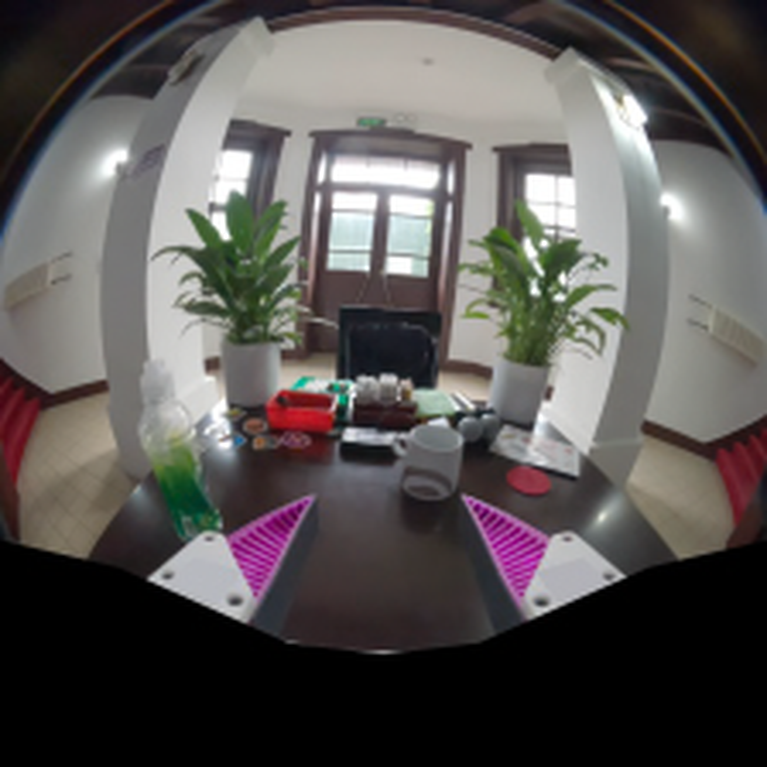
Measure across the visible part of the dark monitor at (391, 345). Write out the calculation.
Physical size ~ 37.0 cm
Edges: (341, 340), (436, 350)
Size in the image = sqrt((436 - 341)**2 + (350 - 340)**2) = 96 px
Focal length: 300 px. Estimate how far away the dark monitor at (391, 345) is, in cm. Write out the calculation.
Depth = focal length * physical size / size in the image = 300 * 37.0 / 96 = 115.6 cm
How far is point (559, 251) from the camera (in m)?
0.531
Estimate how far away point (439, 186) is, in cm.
320.6
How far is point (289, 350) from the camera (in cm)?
361.0
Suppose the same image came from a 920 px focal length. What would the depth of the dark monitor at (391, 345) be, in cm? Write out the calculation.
Depth = focal length * physical size / size in the image = 920 * 37.0 / 96 = 354.6 cm
